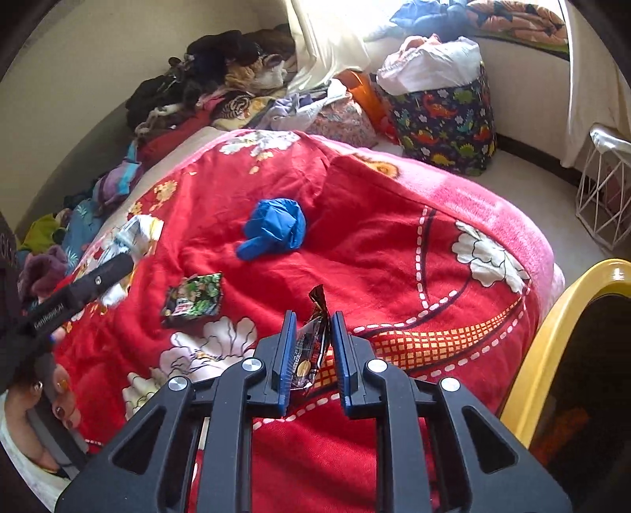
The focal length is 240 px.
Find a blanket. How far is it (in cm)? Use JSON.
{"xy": [375, 245], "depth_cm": 19.5}
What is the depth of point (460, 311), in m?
0.136
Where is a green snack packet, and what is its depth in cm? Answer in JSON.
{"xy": [195, 294], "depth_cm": 20.8}
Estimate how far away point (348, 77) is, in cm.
114.1
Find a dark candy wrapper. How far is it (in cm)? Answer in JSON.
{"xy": [314, 339], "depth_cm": 11.6}
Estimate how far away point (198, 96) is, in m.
1.178
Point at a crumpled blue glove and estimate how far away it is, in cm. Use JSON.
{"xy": [276, 229], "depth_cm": 21.3}
